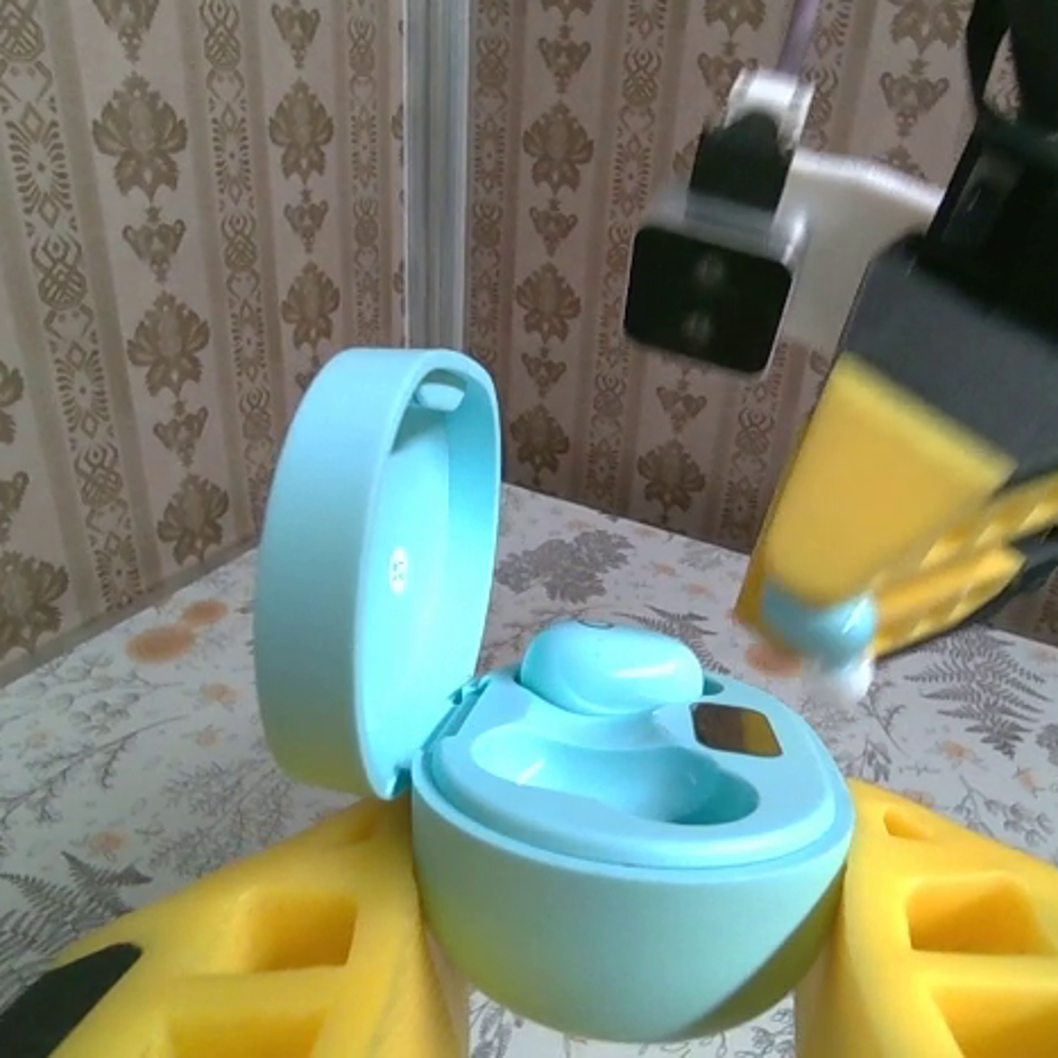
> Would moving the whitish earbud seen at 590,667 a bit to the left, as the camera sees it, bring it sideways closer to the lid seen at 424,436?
yes
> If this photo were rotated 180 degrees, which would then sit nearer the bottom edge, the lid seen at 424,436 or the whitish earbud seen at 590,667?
the lid
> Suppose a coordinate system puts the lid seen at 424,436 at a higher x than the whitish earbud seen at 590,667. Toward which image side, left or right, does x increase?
left
